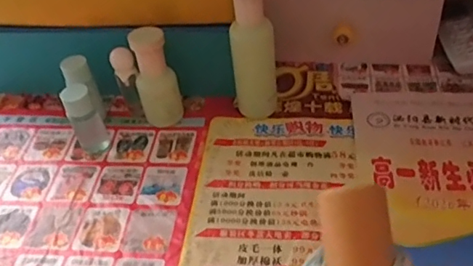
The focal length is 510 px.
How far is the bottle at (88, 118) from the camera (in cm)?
51.2
